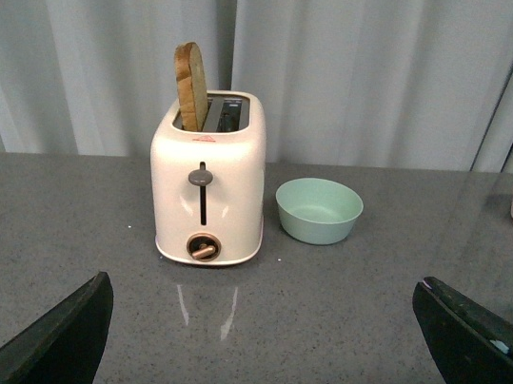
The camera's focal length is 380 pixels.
The toaster at 207,192 sideways from the fingers: how far? Measure in m. A rough figure will do.
left: 0.03 m
Forward gap along the gripper's axis between gripper tips and the toaster at 207,192? Measure in m. A rough figure will do.
0.28 m
